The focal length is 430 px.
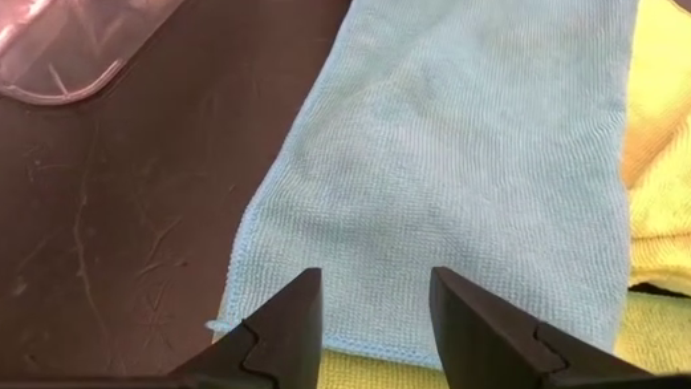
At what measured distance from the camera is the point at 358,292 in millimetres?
173

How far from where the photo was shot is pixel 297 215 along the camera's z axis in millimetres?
191

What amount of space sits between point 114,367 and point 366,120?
156 mm

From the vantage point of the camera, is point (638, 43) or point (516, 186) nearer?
point (516, 186)

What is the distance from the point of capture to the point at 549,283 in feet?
0.569

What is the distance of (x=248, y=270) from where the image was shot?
6.84 inches

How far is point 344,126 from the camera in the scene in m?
0.220

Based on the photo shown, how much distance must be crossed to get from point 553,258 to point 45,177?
22.6 cm

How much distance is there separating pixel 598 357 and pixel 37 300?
187 mm

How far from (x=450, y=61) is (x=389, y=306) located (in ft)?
0.505

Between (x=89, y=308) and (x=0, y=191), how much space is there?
72 mm

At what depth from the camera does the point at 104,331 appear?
0.159 meters

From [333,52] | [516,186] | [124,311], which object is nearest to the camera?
[124,311]

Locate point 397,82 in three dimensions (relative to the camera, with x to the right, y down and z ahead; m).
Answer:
(0.028, -0.061, 0.239)

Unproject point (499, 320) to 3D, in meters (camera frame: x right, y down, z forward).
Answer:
(0.027, 0.022, 0.075)

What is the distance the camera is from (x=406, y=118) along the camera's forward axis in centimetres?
22.6

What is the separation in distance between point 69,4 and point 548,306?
11.81 inches

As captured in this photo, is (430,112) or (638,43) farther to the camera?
(638,43)

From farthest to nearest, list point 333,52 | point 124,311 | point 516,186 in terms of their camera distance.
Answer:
point 333,52
point 516,186
point 124,311

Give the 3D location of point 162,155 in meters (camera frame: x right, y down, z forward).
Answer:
(-0.088, -0.018, 0.205)

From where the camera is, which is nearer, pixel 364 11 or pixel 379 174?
pixel 379 174

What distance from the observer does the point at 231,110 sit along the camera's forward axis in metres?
0.226

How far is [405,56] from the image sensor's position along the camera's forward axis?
255 mm
